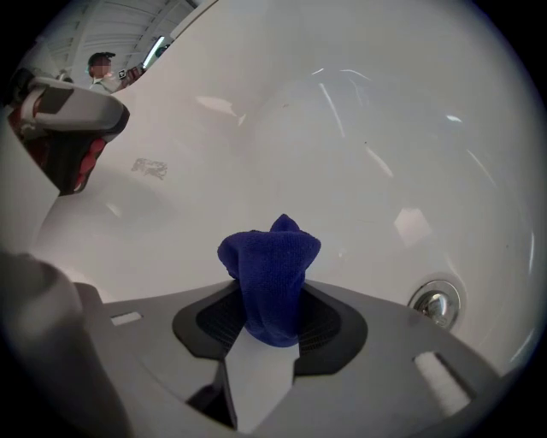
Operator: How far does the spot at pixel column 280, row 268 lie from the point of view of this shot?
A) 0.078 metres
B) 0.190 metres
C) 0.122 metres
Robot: A
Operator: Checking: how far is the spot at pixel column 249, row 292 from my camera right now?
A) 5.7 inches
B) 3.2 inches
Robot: B
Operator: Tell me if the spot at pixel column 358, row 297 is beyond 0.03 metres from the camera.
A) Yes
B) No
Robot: A
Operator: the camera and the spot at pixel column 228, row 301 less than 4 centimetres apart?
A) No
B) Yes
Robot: A
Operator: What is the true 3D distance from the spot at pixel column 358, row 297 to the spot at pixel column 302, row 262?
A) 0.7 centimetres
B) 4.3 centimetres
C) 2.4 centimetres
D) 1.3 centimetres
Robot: B
